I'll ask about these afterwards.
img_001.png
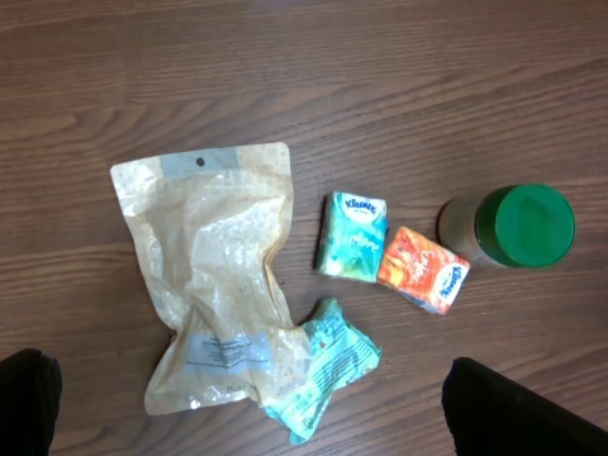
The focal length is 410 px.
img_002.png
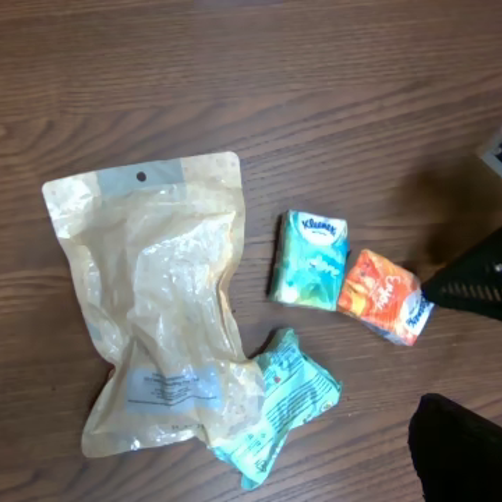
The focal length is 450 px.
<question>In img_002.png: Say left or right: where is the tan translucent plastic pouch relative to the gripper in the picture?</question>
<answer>left</answer>
